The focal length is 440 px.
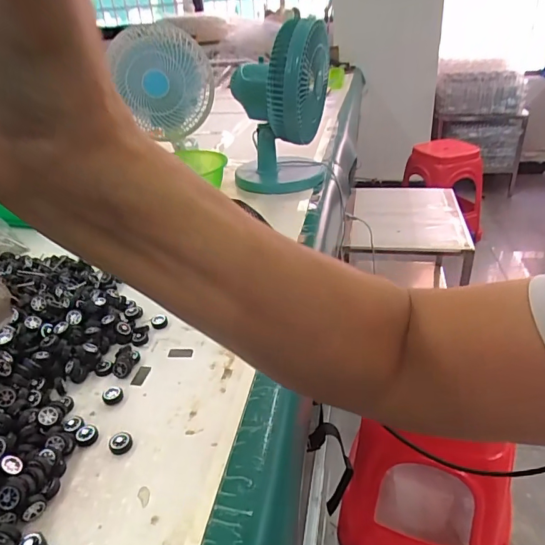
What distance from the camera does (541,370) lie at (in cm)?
22.8

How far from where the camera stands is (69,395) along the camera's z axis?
0.464 meters

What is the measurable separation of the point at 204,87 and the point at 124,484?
0.739 meters

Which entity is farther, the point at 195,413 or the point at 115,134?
the point at 195,413

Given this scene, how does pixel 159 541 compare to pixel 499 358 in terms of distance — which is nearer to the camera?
pixel 499 358

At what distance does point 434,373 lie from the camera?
0.814 ft

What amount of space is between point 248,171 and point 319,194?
6.95 inches

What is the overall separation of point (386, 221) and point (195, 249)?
4.590 feet

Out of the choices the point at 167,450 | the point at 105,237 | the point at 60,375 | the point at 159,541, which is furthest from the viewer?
the point at 60,375

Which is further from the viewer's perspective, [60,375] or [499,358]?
[60,375]

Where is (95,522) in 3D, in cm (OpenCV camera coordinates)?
(-13.8, 19.5, 34.6)

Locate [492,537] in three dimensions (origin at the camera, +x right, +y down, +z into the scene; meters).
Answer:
(0.461, 0.557, 0.933)

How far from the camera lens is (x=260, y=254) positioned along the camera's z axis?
20.4 cm

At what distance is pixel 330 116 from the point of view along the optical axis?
5.221 feet

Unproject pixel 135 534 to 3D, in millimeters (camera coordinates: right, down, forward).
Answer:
(-104, 199, 338)

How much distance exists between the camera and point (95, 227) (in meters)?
0.166

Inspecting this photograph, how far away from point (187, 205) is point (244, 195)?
76.5 cm

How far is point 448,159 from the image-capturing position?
7.633 feet

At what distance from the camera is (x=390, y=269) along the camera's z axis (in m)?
1.842

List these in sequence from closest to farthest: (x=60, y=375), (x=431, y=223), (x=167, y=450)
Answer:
1. (x=167, y=450)
2. (x=60, y=375)
3. (x=431, y=223)

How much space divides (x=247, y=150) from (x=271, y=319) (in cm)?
108.8

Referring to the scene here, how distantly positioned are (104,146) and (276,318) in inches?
4.40

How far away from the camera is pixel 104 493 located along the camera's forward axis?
367 mm
